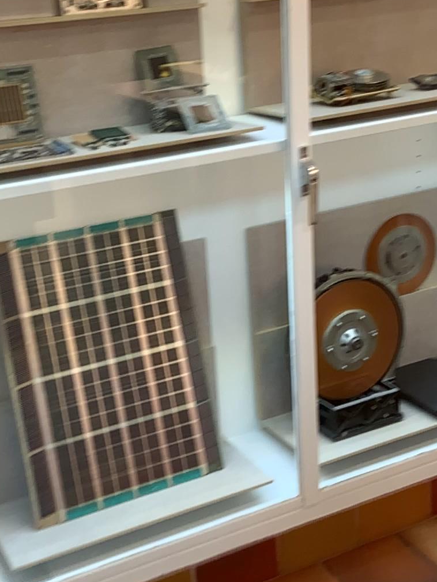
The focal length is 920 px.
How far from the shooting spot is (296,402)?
2.38 meters

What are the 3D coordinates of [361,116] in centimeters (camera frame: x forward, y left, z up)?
(229, -36, 43)

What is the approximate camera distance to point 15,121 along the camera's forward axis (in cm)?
214

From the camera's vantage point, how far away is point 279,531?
8.12 feet

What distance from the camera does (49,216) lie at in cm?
233

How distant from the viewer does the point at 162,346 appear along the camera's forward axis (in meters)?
2.47

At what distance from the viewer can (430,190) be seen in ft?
9.59

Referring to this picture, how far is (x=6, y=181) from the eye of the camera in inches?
75.7

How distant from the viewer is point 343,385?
2.72 m

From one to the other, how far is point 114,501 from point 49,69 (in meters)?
1.11

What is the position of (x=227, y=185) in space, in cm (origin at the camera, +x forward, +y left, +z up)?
(258, -2, 29)

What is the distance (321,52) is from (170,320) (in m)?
0.85

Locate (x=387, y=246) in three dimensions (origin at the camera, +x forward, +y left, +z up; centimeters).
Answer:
(281, -51, 14)

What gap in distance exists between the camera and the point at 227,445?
2.78 m
